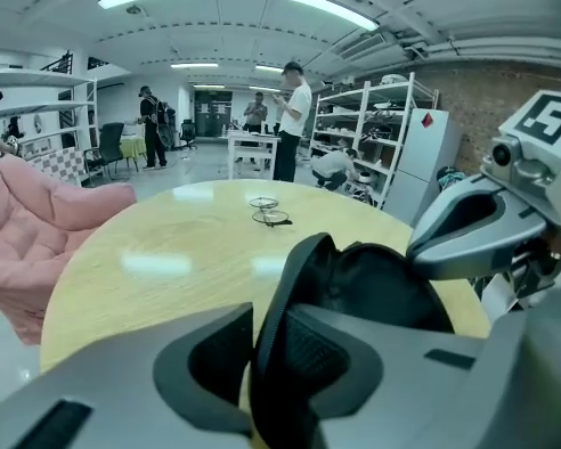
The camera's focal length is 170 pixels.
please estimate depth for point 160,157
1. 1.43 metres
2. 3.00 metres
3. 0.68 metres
2. 3.00 metres
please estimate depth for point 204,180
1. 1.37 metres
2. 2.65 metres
2. 2.65 metres
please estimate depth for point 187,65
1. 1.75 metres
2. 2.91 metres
2. 2.91 metres
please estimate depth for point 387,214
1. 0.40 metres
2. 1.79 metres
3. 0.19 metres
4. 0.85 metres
1. 0.40 metres
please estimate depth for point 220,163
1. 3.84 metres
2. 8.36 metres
1. 3.84 metres
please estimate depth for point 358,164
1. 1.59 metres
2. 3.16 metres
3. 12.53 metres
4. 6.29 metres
2. 3.16 metres
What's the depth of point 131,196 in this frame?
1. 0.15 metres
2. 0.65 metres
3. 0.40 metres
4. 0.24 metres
2. 0.65 metres
